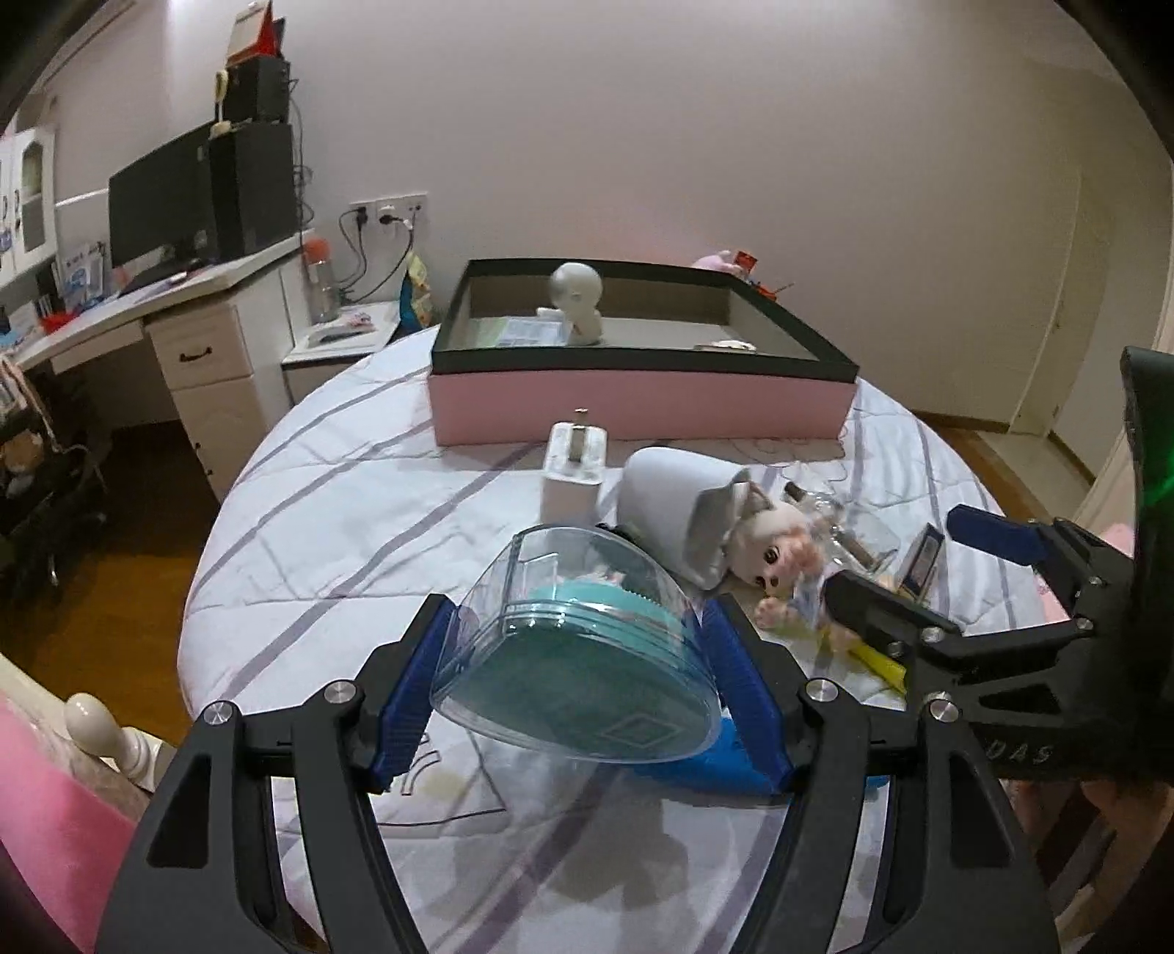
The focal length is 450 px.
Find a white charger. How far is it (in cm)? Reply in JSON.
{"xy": [577, 470], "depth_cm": 17.5}
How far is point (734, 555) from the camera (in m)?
0.175
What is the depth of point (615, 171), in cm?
111.4
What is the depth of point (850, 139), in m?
1.023
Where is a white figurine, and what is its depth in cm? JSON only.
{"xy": [579, 301], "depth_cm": 33.7}
